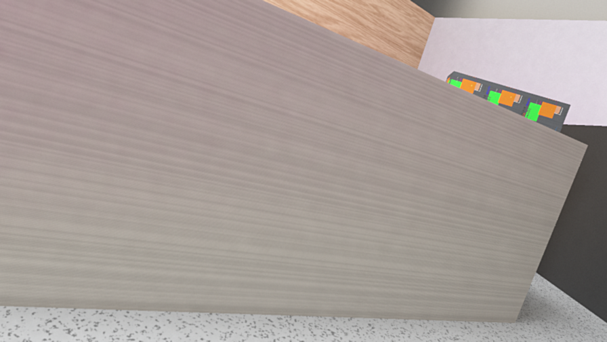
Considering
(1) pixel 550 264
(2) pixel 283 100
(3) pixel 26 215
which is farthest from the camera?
(1) pixel 550 264

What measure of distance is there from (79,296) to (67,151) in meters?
0.09

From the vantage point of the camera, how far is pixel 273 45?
27.7 centimetres

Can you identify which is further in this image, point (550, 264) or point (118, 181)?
point (550, 264)

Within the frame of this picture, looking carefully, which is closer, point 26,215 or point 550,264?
point 26,215

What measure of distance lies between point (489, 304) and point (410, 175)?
20.8cm

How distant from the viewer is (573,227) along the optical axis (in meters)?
0.75

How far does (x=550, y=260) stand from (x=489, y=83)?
0.36 metres

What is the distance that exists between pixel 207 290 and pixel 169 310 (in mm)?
29

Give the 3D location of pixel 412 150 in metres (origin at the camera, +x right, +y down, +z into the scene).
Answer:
(0.093, -0.017, 0.354)

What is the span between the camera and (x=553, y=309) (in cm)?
60.0

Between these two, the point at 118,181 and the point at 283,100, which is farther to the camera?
the point at 283,100

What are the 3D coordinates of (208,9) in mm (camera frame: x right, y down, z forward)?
(-57, -98, 253)

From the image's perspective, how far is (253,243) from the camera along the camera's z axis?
0.31m

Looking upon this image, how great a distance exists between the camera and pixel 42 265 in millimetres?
250

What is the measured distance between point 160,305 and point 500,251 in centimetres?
34.5

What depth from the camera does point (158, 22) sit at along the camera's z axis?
0.24 metres

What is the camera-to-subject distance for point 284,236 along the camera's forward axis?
1.050 feet

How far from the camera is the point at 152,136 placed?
0.26m

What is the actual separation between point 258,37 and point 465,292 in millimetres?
336

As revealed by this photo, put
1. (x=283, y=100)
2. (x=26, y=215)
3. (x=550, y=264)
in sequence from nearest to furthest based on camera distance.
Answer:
(x=26, y=215) < (x=283, y=100) < (x=550, y=264)

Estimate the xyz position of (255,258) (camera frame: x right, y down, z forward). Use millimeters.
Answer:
(-36, 65, 314)

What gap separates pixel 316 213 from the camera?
0.33 m
